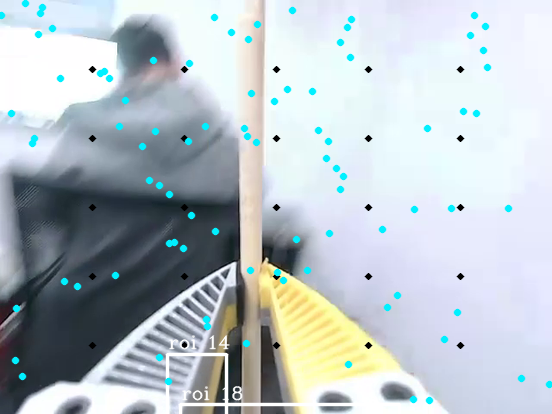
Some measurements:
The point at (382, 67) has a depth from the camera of 153.0cm.
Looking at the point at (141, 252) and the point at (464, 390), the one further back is the point at (464, 390).
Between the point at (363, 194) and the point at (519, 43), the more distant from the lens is the point at (363, 194).
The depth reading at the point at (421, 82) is 135.4cm.
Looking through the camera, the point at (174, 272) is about 79.9cm away.
